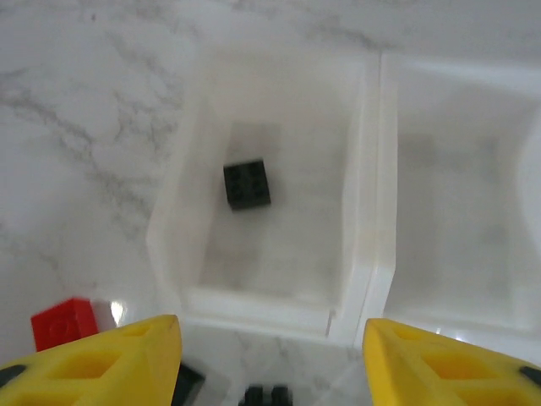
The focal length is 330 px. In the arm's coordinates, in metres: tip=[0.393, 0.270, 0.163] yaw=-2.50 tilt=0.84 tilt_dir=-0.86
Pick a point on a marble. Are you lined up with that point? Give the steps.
Marble: pixel (95, 71)
Spot straight below the gripper: (288, 343)
Offset right in the image ≈ -0.189 m
Offset up in the image ≈ 0.248 m
Image right, in the arm's axes = (cos(yaw), sin(yaw)) = (cos(-2.50), sin(-2.50)) = (-0.801, -0.598)
Image up, in the arm's axes = (-sin(yaw), cos(yaw)) = (0.598, -0.801)
Move = offset right · image right + offset up · image up = -0.189 · (-0.801, -0.598) + 0.248 · (0.598, -0.801) = (0.300, -0.086) m
New position = tip + move = (0.393, 0.270) + (0.300, -0.086) = (0.693, 0.184) m
Distance to move = √(0.300² + (-0.086)²) = 0.312 m
Lined up (within 0.02 m)? 0.312 ≥ 0.02, so no
